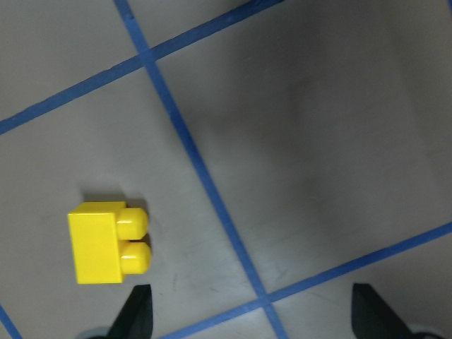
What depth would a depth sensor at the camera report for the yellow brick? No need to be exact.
26 cm
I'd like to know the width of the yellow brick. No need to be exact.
6 cm
